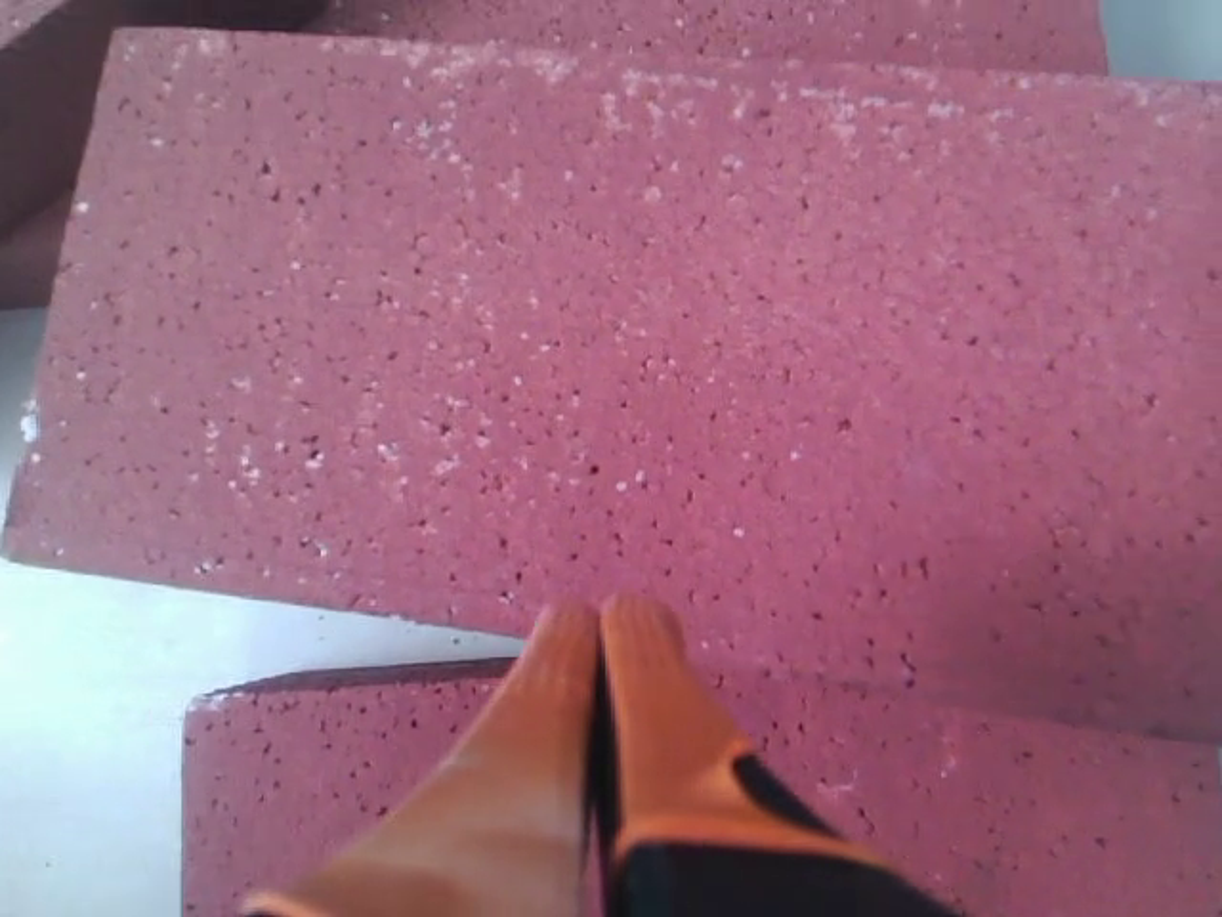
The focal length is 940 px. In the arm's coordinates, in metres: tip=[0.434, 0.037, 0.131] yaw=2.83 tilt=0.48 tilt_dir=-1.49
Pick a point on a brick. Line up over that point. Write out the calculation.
Brick: at (825, 358)
Going straight down, the gripper lands at: (655, 616)
Offset right in the image ≈ 0.031 m
Offset up in the image ≈ 0.049 m
Image right, in the arm's axes = (cos(yaw), sin(yaw)) = (cos(2.83), sin(2.83)) = (-0.952, 0.307)
Image up, in the arm's axes = (-sin(yaw), cos(yaw)) = (-0.307, -0.952)
Move = offset right * image right + offset up * image up = 0.031 * (-0.952, 0.307) + 0.049 * (-0.307, -0.952) = (-0.045, -0.037) m
Goal = tip + move = (0.434, 0.037) + (-0.045, -0.037) = (0.389, 0.000) m
Distance to move = sqrt((-0.045)^2 + (-0.037)^2) = 0.058 m
Lined up before the move (within 0.02 m)? 0.058 >= 0.02, so no
